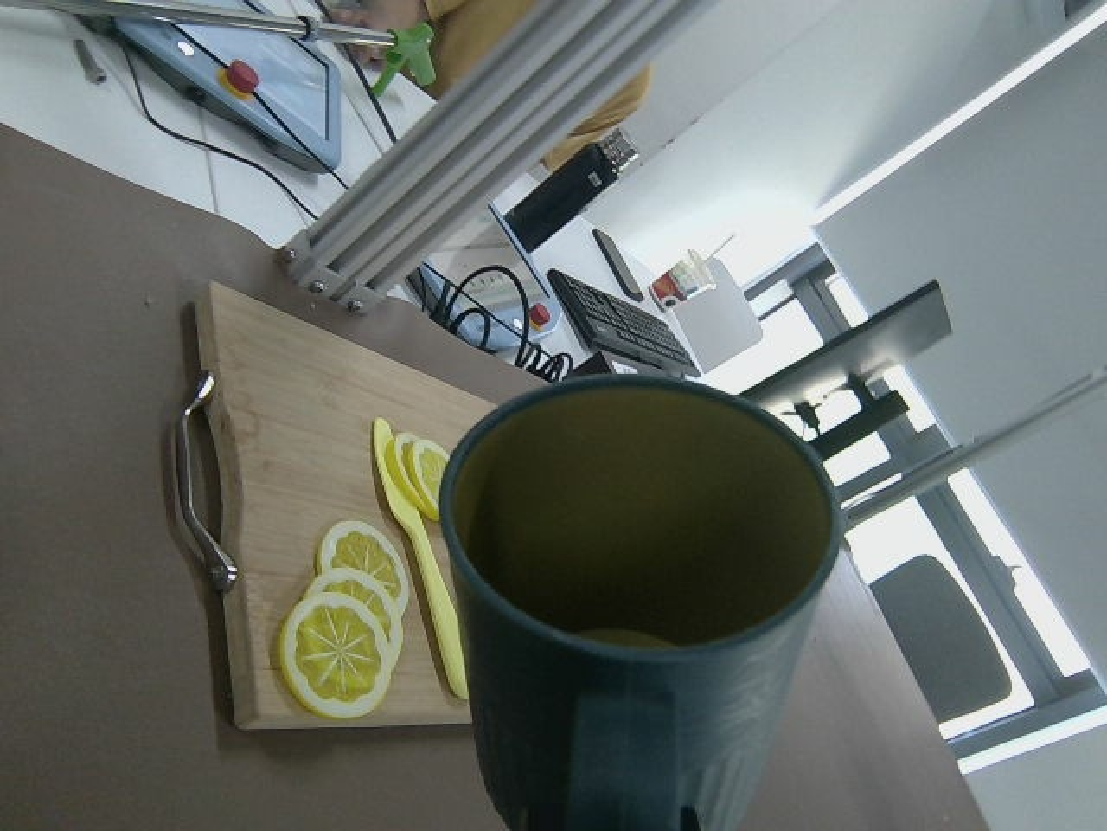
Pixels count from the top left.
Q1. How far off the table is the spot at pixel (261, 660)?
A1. approximately 1.8 cm

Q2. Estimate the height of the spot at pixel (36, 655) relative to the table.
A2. approximately 0.0 cm

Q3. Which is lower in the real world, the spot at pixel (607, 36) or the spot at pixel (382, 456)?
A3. the spot at pixel (382, 456)

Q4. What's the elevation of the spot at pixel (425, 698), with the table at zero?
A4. approximately 1.7 cm

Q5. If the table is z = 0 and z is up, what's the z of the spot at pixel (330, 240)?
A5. approximately 4.2 cm

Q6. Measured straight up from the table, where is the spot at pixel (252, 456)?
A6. approximately 1.6 cm

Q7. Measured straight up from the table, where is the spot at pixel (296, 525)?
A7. approximately 1.7 cm

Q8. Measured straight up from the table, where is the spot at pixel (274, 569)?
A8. approximately 1.6 cm

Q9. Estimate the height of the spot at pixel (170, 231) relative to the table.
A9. approximately 0.0 cm

